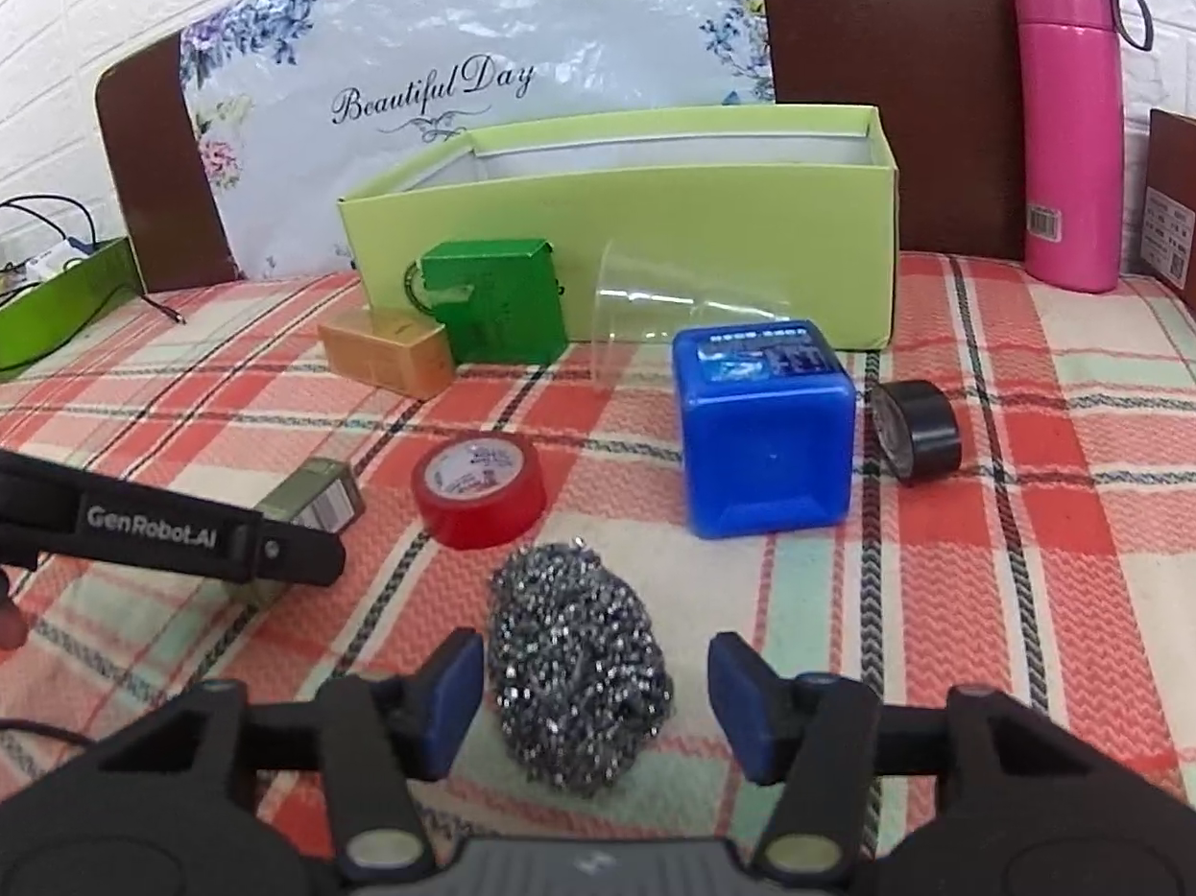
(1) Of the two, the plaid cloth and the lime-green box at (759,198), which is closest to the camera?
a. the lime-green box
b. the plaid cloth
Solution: b
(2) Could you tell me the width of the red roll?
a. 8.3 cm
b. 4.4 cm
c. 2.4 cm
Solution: b
